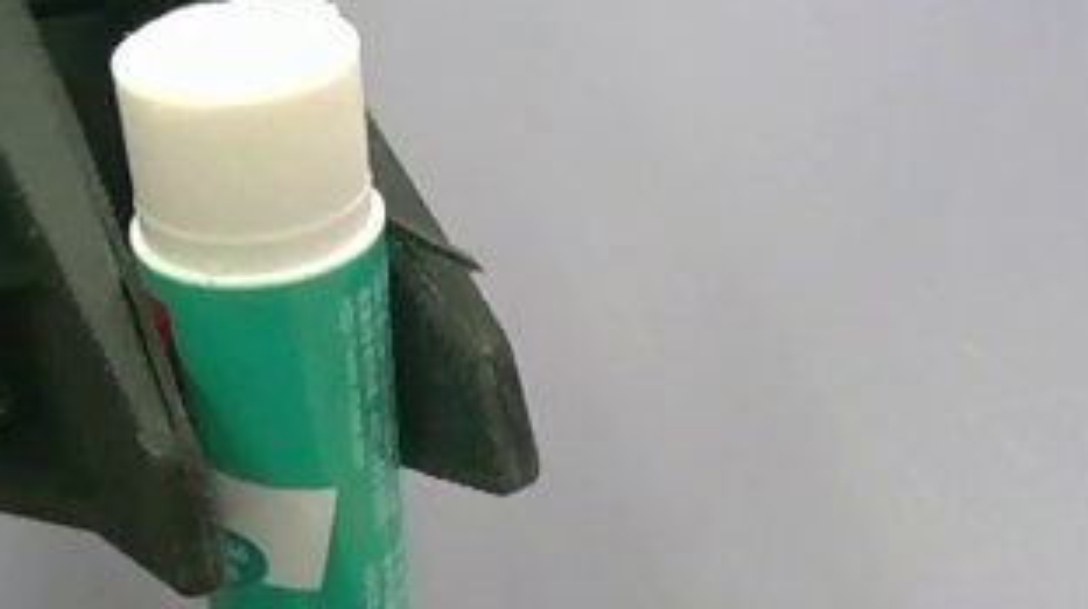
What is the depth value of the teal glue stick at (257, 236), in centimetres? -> It's about 9.5 centimetres away.
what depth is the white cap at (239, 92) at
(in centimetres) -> The white cap at (239, 92) sits about 8.9 centimetres away.
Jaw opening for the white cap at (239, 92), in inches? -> About 0.6 inches, judging by the image.
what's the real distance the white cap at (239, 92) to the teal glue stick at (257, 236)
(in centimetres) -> Looks like 1.0 centimetres.
